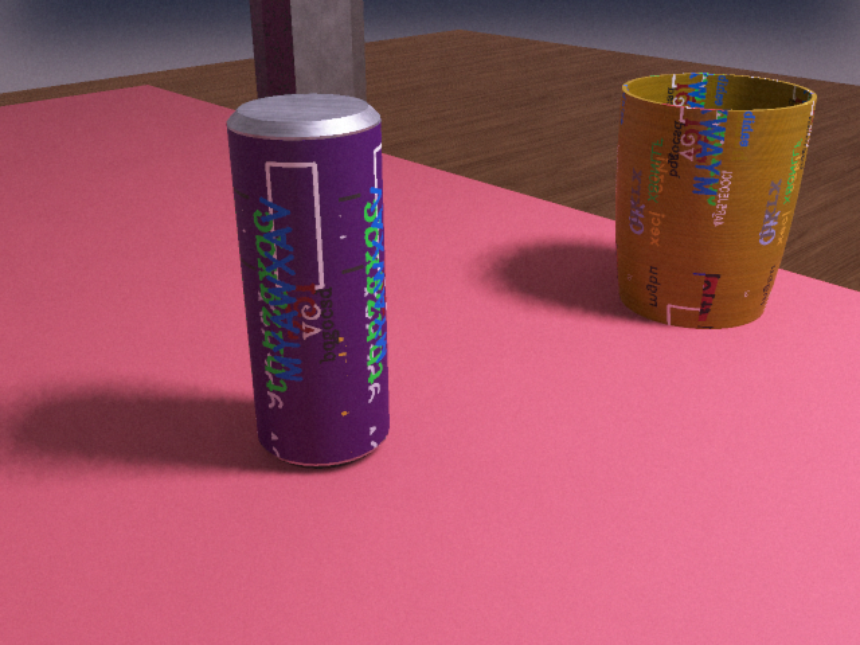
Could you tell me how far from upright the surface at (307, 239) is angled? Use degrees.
~0°
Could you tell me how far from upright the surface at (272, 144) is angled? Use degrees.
~1°
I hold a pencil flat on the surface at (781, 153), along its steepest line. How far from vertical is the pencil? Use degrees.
~1°
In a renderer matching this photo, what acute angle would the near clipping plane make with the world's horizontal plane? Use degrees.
~65°
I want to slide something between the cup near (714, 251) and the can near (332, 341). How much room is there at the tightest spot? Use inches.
~6.2 inches
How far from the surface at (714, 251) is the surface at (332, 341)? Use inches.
~8.2 inches
